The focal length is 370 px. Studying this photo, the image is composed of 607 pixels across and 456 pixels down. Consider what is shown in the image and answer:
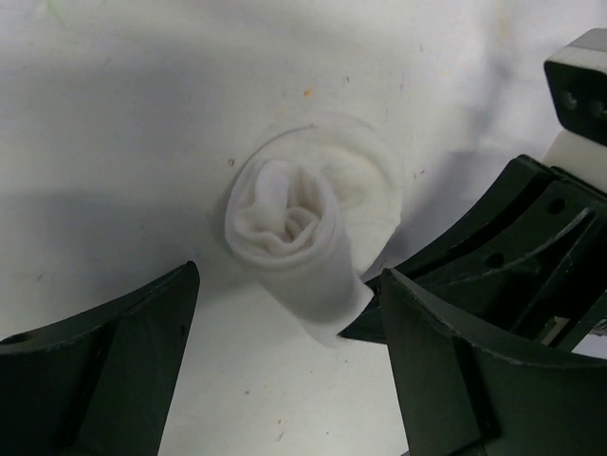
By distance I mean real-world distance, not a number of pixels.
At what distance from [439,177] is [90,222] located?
0.193m

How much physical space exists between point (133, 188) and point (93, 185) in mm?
12

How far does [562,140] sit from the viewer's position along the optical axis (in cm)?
18.7

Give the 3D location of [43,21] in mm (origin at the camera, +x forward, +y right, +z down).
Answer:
(99, -69, -56)

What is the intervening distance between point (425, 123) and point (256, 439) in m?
0.208

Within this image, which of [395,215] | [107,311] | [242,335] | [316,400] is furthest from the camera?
[316,400]

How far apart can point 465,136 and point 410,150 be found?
0.170 feet

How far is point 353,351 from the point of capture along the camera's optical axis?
0.246 metres

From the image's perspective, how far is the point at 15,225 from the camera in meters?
0.111

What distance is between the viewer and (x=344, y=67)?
160 mm

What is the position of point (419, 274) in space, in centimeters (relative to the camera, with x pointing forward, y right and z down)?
(18.3, 5.8, 2.1)

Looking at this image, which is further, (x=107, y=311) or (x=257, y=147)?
(x=257, y=147)

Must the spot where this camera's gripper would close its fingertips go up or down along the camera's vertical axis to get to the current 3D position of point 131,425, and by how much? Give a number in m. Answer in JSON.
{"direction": "down", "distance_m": 0.032}

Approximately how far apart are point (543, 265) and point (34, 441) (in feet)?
0.603

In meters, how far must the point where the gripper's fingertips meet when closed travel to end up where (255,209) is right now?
0.031

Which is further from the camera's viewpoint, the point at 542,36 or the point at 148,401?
the point at 542,36

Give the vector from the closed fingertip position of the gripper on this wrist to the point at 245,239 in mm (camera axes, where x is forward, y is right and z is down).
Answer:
(10, -18, -14)

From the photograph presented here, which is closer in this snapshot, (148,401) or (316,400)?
(148,401)

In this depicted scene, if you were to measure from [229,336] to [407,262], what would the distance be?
0.096 metres

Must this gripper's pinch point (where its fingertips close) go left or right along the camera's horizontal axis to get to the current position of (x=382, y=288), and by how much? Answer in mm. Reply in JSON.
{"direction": "right", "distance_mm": 37}

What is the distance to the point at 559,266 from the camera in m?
0.158

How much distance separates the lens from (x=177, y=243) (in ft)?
0.475

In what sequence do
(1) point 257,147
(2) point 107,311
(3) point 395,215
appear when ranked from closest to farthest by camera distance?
(2) point 107,311 → (1) point 257,147 → (3) point 395,215

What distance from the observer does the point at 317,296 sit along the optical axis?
167mm

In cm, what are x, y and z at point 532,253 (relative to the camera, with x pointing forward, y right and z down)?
(15.6, 9.8, 1.0)

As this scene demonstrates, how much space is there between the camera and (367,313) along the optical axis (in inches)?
7.27

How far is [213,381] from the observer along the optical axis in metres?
0.183
